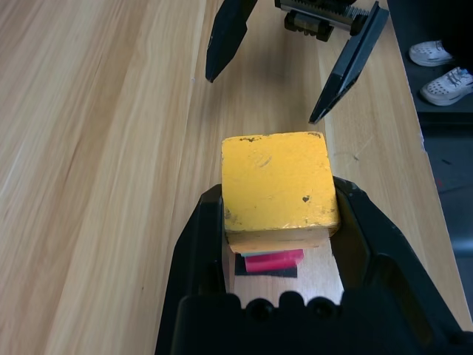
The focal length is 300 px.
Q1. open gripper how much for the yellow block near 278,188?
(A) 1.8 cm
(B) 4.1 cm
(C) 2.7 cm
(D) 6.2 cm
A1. (B)

